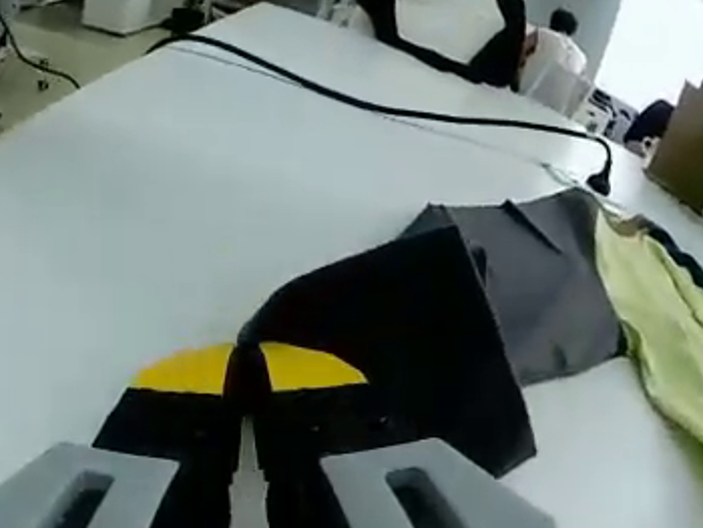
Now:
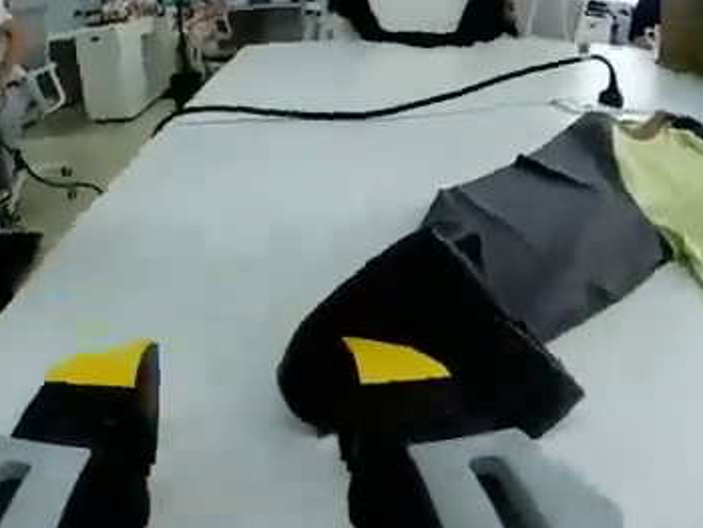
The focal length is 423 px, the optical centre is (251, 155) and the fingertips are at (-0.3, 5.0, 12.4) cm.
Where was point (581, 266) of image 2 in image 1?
[547, 328]
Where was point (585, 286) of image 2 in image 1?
[551, 348]
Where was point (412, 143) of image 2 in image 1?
[404, 149]
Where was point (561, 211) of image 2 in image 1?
[536, 269]
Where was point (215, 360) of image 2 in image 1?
[150, 292]
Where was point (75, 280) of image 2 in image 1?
[27, 166]
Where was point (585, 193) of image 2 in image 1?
[561, 261]
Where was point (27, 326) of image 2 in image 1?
out of view
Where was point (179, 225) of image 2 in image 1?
[154, 145]
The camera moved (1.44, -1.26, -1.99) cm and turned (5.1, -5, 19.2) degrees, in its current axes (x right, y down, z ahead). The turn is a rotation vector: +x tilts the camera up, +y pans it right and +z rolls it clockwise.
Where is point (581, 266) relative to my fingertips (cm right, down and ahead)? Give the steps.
In image 1: (547, 328)
Lens distortion: noticeable, but triangulation still works here
Corrected for the turn = (547, 328) rotated by (-5.1, 5, -19.2) degrees = (669, 261)
Parallax in x = 669 − 581 = 88 px
Pixels from centre = 669 − 251 = 418 px
Depth = (focal length × move right − pixels from centre × move ahead) ÷ parallax = (423 × 1.44 − 418 × (-1.99)) ÷ 88 = (609.12 − (-831.82)) ÷ 88 = 1440.94 ÷ 88 = 16.4 cm
Right of the camera ≈ 17.1 cm
Down from the camera ≈ 5.7 cm
Offset = (right, down, depth) − fingertips = (17.1, 5.7, 16.4) − (-0.3, 5.0, 12.4) = (17.4, 0.7, 4.0) cm
Between the fingers? no
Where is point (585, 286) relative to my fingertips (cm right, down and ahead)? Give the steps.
In image 1: (551, 348)
Lens distortion: too large to triangulate
Estimated depth ≈ 14.3 cm
Right of the camera ≈ 15.4 cm
Down from the camera ≈ 6.0 cm
Offset = (right, down, depth) − fingertips = (15.4, 6.0, 14.3) − (-0.3, 5.0, 12.4) = (15.7, 1.0, 1.9) cm
Between the fingers? no
